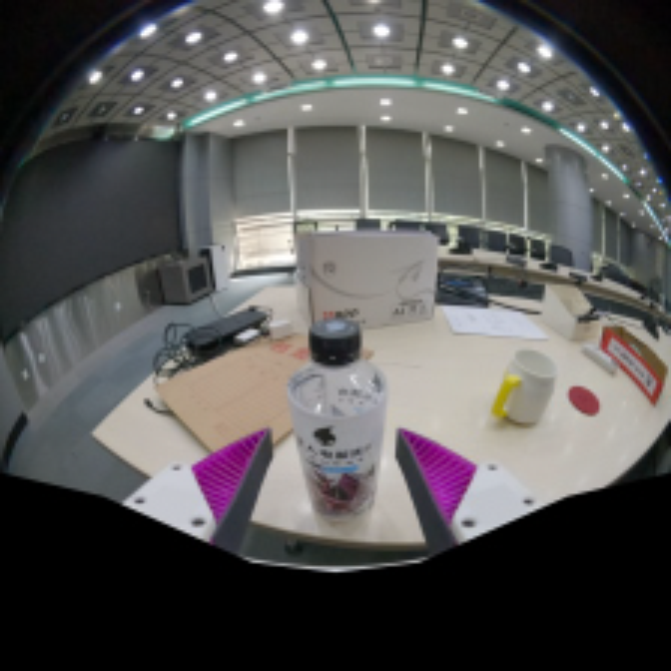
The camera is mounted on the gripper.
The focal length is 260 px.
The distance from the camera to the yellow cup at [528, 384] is 0.3 m.
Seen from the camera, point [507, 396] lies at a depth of 0.3 m.
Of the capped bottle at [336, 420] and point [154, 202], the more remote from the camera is point [154, 202].
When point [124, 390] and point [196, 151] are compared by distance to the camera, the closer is point [124, 390].
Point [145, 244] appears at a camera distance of 2.9 m.
